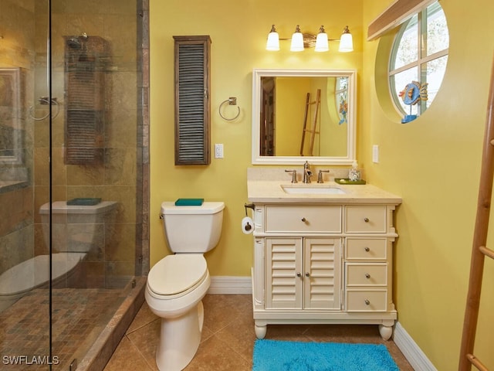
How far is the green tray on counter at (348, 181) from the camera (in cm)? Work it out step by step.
Edge pixels: (334, 181), (365, 181)
Physical span ≈ 22.9 cm
Span in pixels = 365 - 334 = 31 px
Focal length ≈ 310 px
Depth = focal length × physical span / span in pixels = 310 × 22.9 / 31 = 229.0 cm
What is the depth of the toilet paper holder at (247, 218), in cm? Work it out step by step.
Edge pixels: (250, 203), (247, 233)
Physical span ≈ 18.2 cm
Span in pixels = √((250 - 247)² + (233 - 203)²) = 30 px
Depth = focal length × physical span / span in pixels = 310 × 18.2 / 30 = 188.1 cm
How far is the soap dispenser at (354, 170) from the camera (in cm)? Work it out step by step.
Edge pixels: (354, 160), (356, 181)
Physical span ≈ 15.8 cm
Span in pixels = √((356 - 354)² + (181 - 160)²) = 21 px
Depth = focal length × physical span / span in pixels = 310 × 15.8 / 21 = 233.2 cm
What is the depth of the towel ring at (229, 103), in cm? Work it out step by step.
Edge pixels: (230, 96), (230, 121)
Physical span ≈ 18.6 cm
Span in pixels = 121 - 96 = 25 px
Depth = focal length × physical span / span in pixels = 310 × 18.6 / 25 = 230.6 cm
